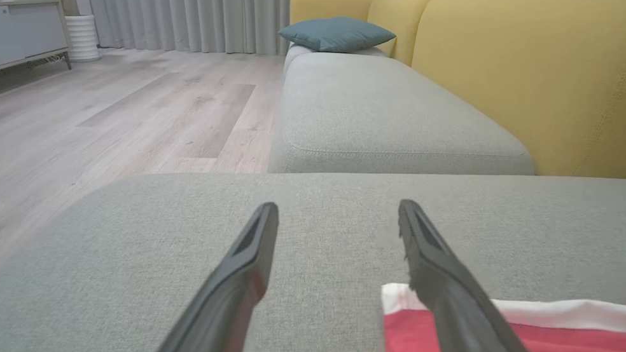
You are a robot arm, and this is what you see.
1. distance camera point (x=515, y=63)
~29.6 inches
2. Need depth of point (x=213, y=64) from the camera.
~116.1 inches
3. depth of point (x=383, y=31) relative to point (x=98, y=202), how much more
~51.1 inches
